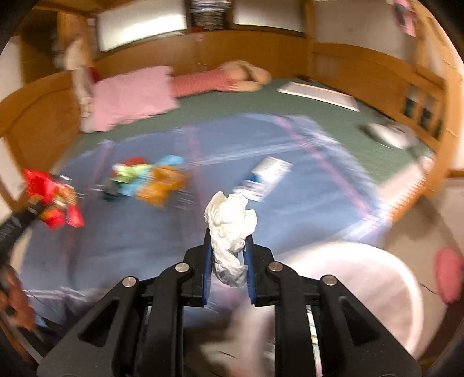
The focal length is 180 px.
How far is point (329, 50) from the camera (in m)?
1.017
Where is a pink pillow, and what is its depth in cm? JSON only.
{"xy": [130, 98], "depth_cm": 76.7}
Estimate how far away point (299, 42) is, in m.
1.195
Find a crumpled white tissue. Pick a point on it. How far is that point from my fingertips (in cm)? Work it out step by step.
Where the fingertips would meet: pixel (231, 237), depth ≈ 12.9 cm
Crumpled white tissue: pixel (230, 223), depth ≈ 10.2 cm
Forward = object depth − fingertip depth = 10.2 − 12.9 = -2.7 cm
Right of the fingertips ≈ -0.1 cm
Down from the fingertips ≈ -1.6 cm
Distance = √(forward² + right² + down²) = √((-2.7)² + (-0.1)² + (-1.6)²) = 3.1 cm
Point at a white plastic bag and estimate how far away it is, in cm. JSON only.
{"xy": [362, 286], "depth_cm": 21.0}
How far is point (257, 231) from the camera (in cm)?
30.8
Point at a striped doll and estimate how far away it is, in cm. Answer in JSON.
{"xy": [214, 79], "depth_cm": 99.5}
